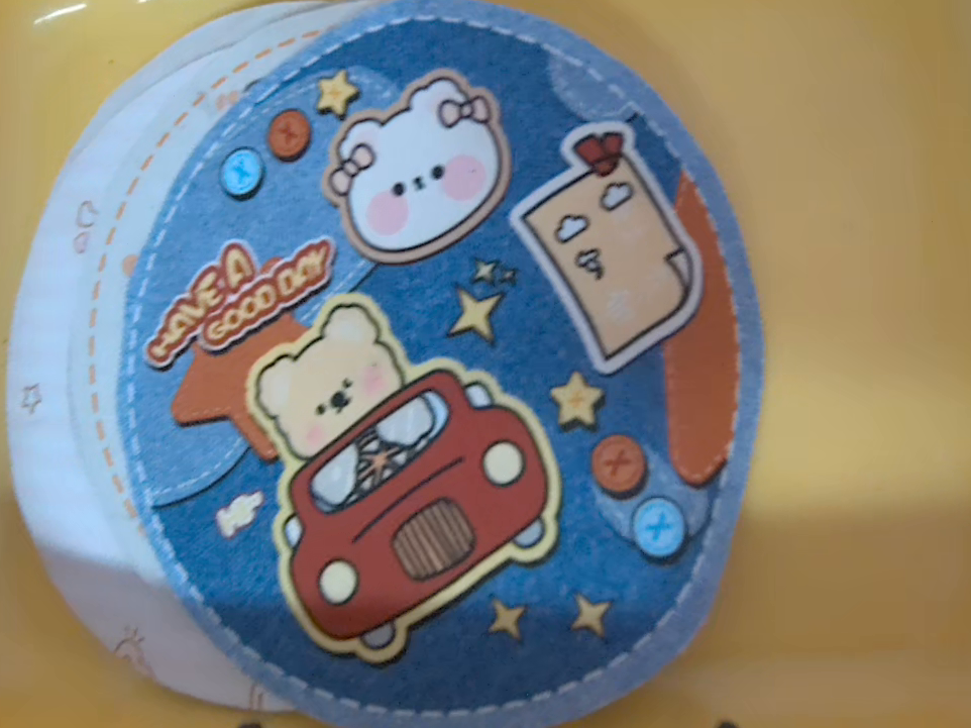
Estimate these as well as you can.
What would you say the width of the coaster near 428,371 is, in millimetres?
The coaster near 428,371: about 179 mm.
Find the depth of the coaster near 428,371. Answer in millimetres.
About 178 mm.
